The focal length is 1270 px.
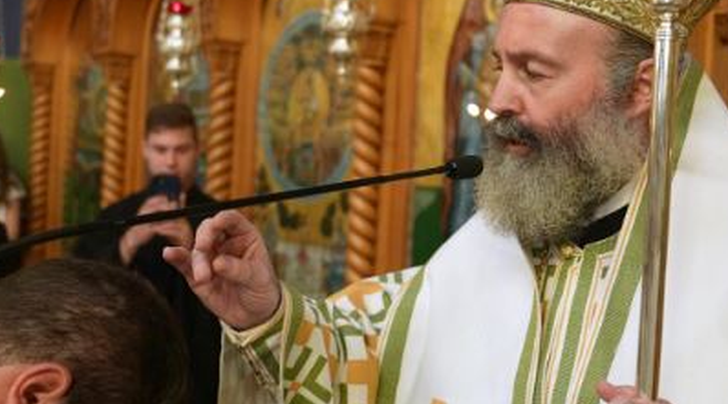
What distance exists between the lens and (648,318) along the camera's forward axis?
1.65 m

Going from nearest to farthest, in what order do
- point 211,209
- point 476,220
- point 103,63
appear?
point 211,209 < point 476,220 < point 103,63

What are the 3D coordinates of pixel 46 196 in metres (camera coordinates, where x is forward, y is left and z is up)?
(11.14, 2.77, 0.05)

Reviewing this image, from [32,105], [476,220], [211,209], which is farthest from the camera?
[32,105]

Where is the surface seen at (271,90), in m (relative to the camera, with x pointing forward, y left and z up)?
(7.52, 0.55, 0.66)

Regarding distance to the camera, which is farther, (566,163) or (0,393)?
(566,163)

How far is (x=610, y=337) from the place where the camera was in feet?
6.79

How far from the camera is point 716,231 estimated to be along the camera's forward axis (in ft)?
6.70

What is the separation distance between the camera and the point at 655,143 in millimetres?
1638

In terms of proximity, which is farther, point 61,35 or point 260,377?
point 61,35

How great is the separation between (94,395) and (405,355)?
833mm

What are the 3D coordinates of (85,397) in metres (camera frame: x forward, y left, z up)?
(1.61, 0.35, -0.25)

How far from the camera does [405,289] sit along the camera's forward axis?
2433 mm

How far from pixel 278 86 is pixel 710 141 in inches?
215

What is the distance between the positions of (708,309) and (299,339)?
2.26 feet

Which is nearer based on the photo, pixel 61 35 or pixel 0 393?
pixel 0 393

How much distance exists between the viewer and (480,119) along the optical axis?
5353 millimetres

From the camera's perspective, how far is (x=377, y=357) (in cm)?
235

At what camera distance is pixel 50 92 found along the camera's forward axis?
11070mm

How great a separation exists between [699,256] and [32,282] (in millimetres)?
1044

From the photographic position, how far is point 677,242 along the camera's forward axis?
2.06 metres

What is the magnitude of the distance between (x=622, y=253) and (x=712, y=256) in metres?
0.15

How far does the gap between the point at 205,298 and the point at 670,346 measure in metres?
0.75
